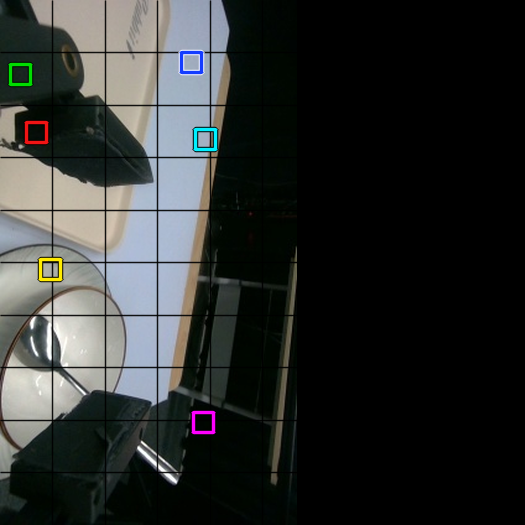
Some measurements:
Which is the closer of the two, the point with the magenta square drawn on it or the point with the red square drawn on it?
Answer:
Looks like the point with the red square drawn on it.
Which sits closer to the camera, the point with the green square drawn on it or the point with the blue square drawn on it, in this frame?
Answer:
That's the point with the green square drawn on it.
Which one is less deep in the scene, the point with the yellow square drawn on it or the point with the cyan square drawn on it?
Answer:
Pretty sure it's the point with the yellow square drawn on it.
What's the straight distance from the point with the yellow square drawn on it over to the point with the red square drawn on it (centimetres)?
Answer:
18 cm
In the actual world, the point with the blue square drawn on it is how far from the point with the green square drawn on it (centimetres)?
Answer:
roughly 54 cm
